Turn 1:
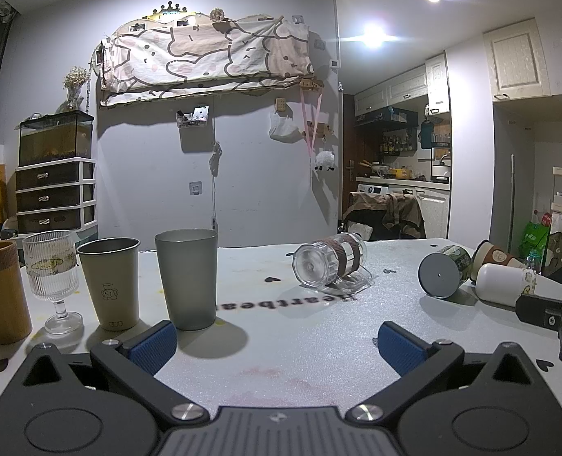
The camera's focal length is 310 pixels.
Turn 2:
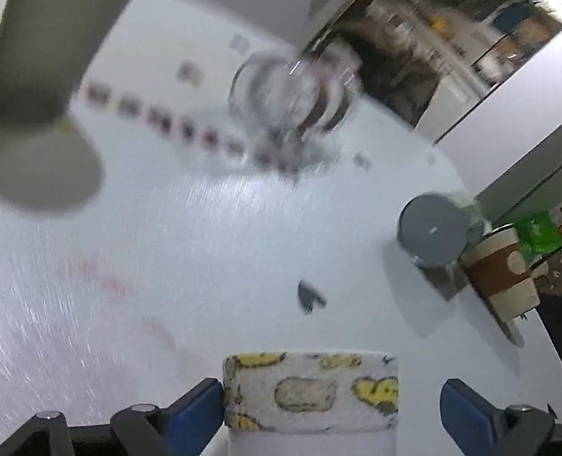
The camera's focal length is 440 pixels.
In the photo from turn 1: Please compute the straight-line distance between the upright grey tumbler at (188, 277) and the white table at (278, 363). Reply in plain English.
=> The Euclidean distance from the upright grey tumbler at (188, 277) to the white table at (278, 363) measures 136 millimetres.
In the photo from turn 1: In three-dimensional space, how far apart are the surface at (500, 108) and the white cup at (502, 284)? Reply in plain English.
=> The 3D distance between the surface at (500, 108) and the white cup at (502, 284) comes to 1757 millimetres.
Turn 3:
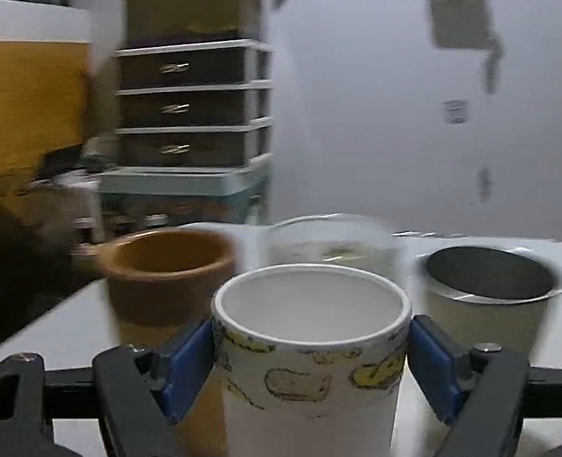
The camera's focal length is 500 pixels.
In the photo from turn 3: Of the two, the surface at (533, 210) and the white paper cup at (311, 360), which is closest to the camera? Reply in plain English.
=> The nearer to the camera, of the surface at (533, 210) and the white paper cup at (311, 360), is the white paper cup at (311, 360).
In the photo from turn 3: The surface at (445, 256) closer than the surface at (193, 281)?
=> no
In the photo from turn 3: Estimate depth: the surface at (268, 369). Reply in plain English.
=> The camera's distance to the surface at (268, 369) comes out to 120 millimetres.
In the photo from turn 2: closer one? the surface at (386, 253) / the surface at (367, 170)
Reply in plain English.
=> Looking at the surface at (386, 253) and the surface at (367, 170), what sits nearer the lens is the surface at (386, 253).
